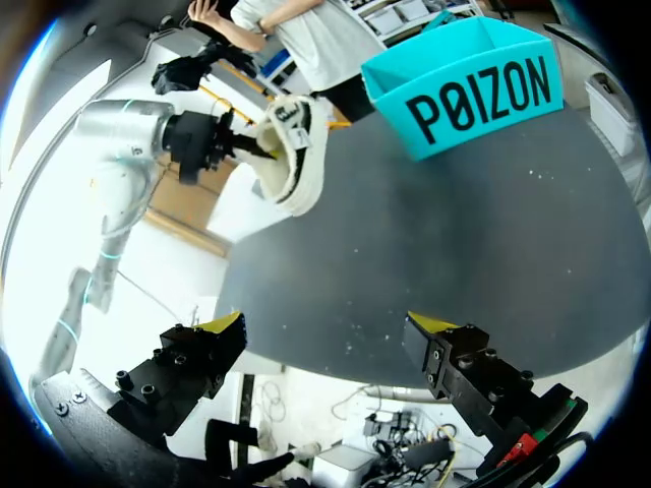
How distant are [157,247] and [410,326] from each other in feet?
5.481

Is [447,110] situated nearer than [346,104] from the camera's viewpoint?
Yes

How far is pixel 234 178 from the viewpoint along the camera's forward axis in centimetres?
84.1

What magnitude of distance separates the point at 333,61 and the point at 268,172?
704 millimetres

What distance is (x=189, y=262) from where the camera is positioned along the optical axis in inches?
54.00

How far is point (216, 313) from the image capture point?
0.726m

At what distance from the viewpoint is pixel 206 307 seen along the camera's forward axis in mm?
1206

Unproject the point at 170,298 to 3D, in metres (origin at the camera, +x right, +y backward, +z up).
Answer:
(-1.096, -1.202, -0.411)

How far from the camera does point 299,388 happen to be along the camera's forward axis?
117.2cm

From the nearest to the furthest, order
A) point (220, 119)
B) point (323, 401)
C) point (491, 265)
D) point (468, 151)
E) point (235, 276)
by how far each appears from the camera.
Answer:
point (491, 265), point (220, 119), point (468, 151), point (235, 276), point (323, 401)

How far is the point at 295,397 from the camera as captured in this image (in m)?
1.157

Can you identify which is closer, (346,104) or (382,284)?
(382,284)

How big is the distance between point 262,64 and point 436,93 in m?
2.453

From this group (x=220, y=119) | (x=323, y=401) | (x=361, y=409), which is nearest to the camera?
(x=220, y=119)

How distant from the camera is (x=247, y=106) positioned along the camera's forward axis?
1.811m

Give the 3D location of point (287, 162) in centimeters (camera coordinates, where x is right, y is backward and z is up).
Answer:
(-5.8, -31.8, 12.3)

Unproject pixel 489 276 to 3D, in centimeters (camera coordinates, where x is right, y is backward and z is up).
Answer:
(21.1, -21.3, -4.5)

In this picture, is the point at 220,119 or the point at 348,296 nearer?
the point at 220,119

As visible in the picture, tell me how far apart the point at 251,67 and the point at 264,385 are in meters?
2.995

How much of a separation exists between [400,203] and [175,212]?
148.9 cm

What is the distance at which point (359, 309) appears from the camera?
0.333 meters

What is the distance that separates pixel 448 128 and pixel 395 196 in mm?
167

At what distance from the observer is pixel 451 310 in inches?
9.18
